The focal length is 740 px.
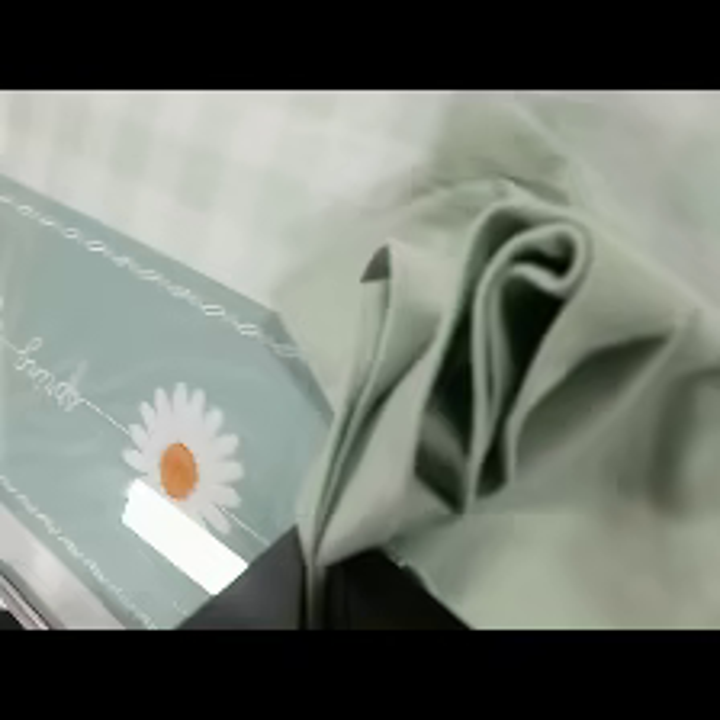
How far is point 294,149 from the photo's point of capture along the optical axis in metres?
0.455

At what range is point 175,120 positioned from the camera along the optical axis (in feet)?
1.714

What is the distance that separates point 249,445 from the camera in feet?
1.587

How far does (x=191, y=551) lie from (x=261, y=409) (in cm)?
12.1

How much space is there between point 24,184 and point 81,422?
0.725 ft

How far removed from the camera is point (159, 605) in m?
0.540

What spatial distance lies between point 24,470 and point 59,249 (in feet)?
0.643

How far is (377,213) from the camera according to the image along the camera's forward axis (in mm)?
404

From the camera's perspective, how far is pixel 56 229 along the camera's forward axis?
24.19 inches

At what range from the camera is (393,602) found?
14.2 cm

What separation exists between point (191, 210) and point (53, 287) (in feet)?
0.568

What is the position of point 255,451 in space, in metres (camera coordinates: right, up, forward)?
(-0.037, -0.034, 0.480)

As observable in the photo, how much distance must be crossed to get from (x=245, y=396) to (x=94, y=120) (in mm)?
269

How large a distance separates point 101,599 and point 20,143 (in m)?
0.397

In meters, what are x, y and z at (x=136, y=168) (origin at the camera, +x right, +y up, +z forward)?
(-0.131, 0.172, 0.549)

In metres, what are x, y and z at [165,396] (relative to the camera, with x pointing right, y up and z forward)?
(-0.106, 0.002, 0.533)

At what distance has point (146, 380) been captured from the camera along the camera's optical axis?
1.792ft

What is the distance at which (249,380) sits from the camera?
0.483 m
